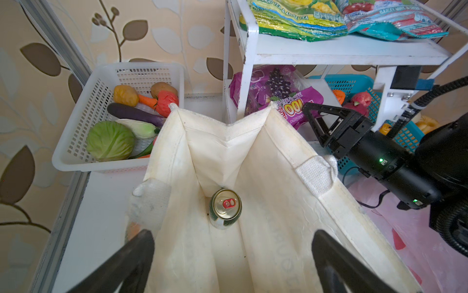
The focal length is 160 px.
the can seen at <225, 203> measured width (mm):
62
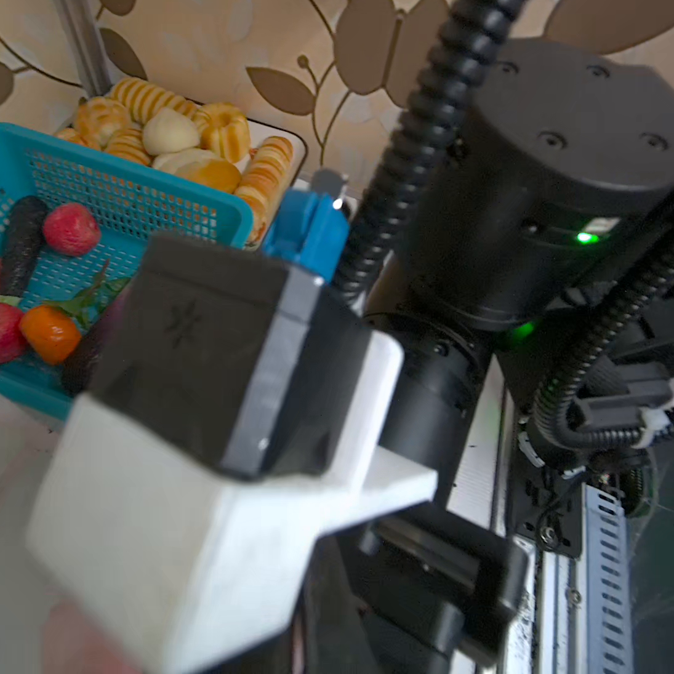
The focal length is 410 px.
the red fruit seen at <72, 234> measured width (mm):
57
